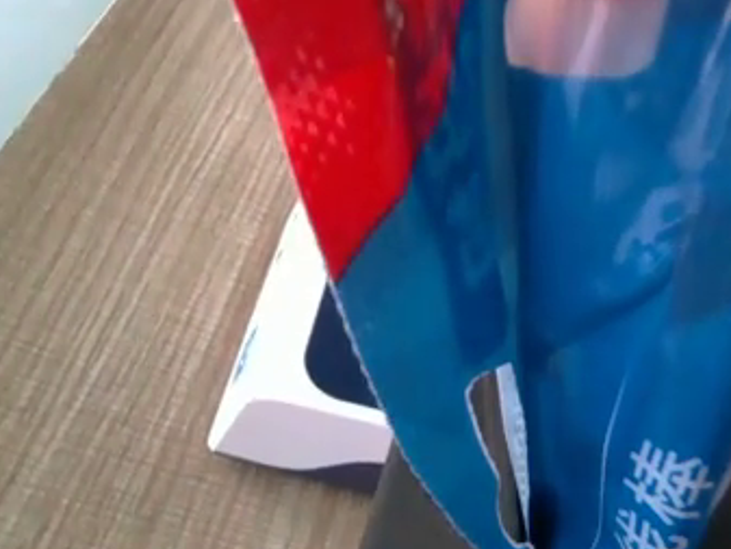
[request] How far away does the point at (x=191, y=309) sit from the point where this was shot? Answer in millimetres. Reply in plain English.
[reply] The camera depth at the point at (x=191, y=309) is 232mm.
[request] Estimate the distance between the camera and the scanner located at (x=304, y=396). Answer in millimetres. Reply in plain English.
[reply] The depth of the scanner located at (x=304, y=396) is 177mm.
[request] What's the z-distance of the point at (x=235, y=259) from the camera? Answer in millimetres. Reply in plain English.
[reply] The depth of the point at (x=235, y=259) is 245mm.
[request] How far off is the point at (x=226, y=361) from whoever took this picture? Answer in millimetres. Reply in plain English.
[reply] In this image, the depth of the point at (x=226, y=361) is roughly 226mm.
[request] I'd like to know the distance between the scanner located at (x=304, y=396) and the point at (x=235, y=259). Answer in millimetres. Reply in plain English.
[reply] The scanner located at (x=304, y=396) and the point at (x=235, y=259) sit about 82mm from each other.
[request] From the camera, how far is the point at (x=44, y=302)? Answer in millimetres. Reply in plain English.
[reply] In this image, the depth of the point at (x=44, y=302) is roughly 220mm.
